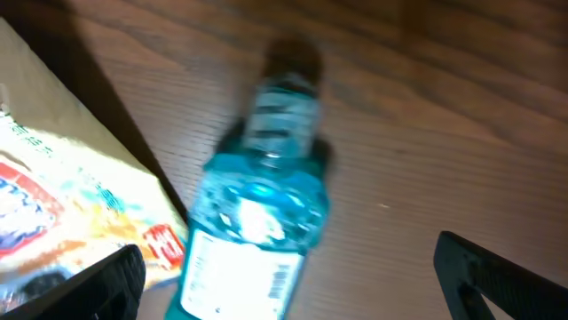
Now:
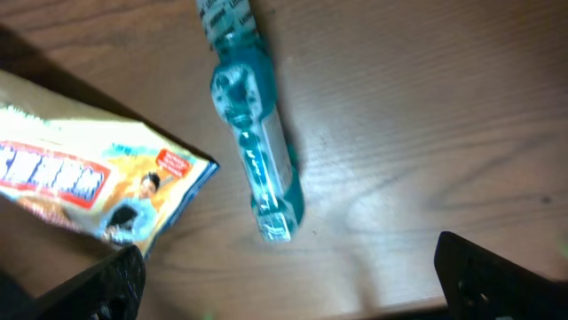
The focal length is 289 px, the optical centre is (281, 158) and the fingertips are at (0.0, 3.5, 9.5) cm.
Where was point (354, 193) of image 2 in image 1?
out of view
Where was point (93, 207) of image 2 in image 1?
[6, 260]
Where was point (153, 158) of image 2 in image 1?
[141, 228]
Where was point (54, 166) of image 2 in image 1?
out of view
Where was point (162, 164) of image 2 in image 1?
[151, 240]
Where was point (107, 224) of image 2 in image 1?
[16, 291]
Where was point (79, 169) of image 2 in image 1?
[20, 200]
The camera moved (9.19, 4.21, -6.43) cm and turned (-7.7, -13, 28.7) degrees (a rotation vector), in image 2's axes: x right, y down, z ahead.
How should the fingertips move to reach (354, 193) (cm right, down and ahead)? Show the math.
Same point in image 1: out of view, so can't triangulate
Estimated depth ≈ 27.7 cm
Right of the camera = (x - centre x) · depth / focal length = (354 - 281) · 27.7 / 289 = 7.0 cm
Down from the camera = (y - centre y) · depth / focal length = (193 - 158) · 27.7 / 289 = 3.4 cm
Offset = (right, down, depth) - fingertips = (7.0, 3.4, 27.7) - (0.0, 3.5, 9.5) = (7.0, -0.1, 18.2) cm
If I closed now, would that point be between the fingertips? no
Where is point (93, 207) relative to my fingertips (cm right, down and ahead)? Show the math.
Same point in image 1: (6, 260)
Lens distortion: small
Corrected for the turn = (6, 260) rotated by (7.7, 13, -28.7) degrees = (173, 290)
Shift in y = 290 - 207 = 83 px
Pixels from centre = 290 - 158 = 132 px
Depth = (focal length · move down - pixels from centre · move ahead) / shift = (289 · 4.21 - 132 · (-6.43)) / 83 = (1216.69 - (-848.76)) / 83 = 2065.45 / 83 = 24.9 cm
Right of the camera ≈ -16.4 cm
Down from the camera ≈ 4.2 cm
Offset = (right, down, depth) - fingertips = (-16.4, 4.2, 24.9) - (0.0, 3.5, 9.5) = (-16.4, 0.7, 15.4) cm
If I closed now, would that point be between the fingertips? no
